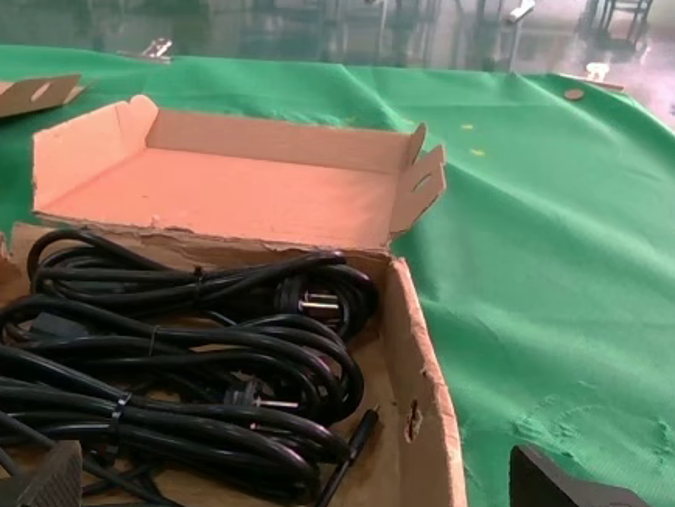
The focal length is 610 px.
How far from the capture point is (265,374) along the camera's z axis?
295mm

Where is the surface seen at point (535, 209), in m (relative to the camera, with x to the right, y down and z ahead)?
(0.151, -0.035, 0.482)

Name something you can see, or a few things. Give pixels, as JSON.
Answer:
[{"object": "cords", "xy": [181, 347]}]

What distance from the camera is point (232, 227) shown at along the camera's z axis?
0.406m

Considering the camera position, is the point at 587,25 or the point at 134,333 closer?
the point at 134,333

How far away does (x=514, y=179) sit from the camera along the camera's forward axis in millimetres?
516

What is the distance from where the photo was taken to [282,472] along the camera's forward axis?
0.842 feet

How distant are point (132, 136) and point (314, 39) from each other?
8.690 feet

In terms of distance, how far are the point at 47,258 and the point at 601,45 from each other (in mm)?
3190

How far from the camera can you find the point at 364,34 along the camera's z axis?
3.023 meters

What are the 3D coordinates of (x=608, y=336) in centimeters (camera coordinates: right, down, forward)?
(15.8, 4.8, 37.7)

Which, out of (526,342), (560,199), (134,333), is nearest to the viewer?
(134,333)

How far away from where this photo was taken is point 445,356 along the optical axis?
13.93 inches

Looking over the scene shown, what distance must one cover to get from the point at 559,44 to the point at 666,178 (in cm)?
277.3

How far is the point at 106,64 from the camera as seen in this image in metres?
0.684

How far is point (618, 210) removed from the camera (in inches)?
19.19

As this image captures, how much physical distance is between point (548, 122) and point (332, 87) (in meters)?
0.222

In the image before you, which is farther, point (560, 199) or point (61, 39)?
point (61, 39)
